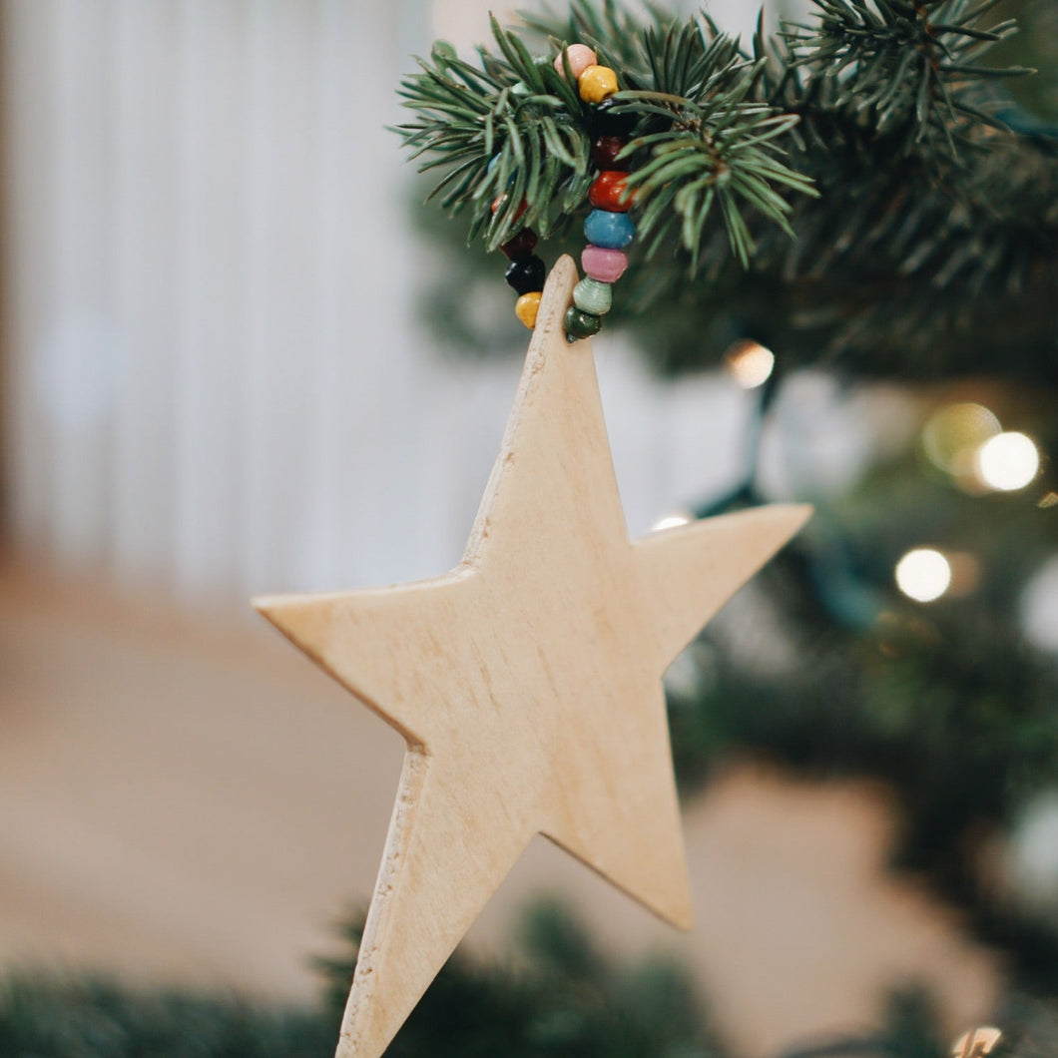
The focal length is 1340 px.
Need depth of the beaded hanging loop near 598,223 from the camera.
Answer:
19.3cm
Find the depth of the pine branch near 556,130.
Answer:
18.7cm
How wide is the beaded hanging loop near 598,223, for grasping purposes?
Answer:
2.1cm
